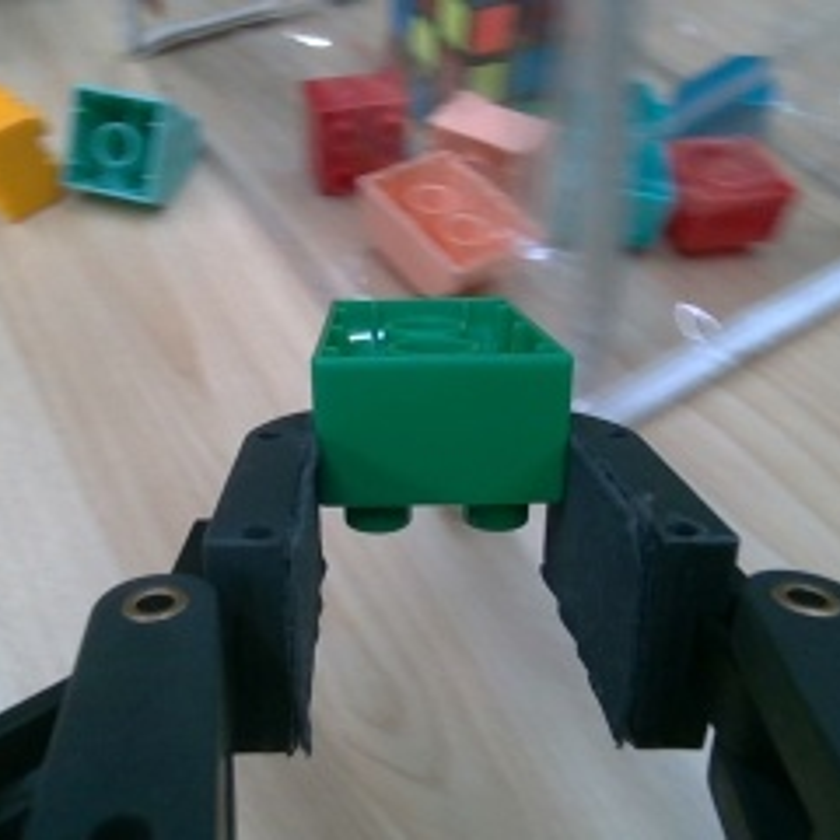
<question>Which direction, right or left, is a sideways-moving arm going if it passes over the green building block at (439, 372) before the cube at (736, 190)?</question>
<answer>right</answer>
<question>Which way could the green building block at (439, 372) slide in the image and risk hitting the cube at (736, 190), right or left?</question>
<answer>right</answer>
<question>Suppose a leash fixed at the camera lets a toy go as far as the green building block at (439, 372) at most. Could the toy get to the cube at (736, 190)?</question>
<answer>no</answer>
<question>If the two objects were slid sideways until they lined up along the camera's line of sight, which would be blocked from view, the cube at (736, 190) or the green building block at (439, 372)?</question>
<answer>the cube</answer>
